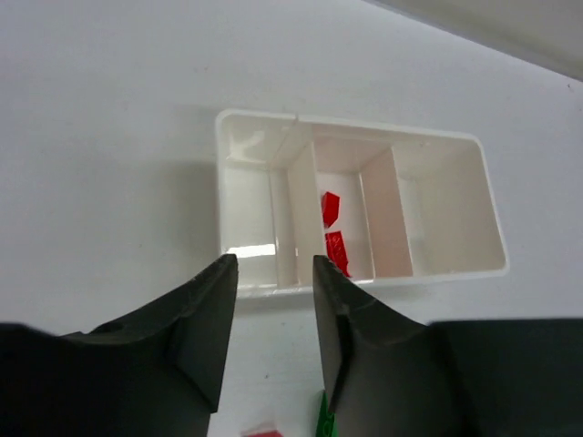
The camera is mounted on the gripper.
| distance camera to the spot at pixel <440, 359> | 3.5 cm |
| far object the spot at pixel <423, 184> vs the spot at pixel <76, 324> | the spot at pixel <423, 184> |
| camera range to the spot at pixel <18, 272> | 27.6 cm |
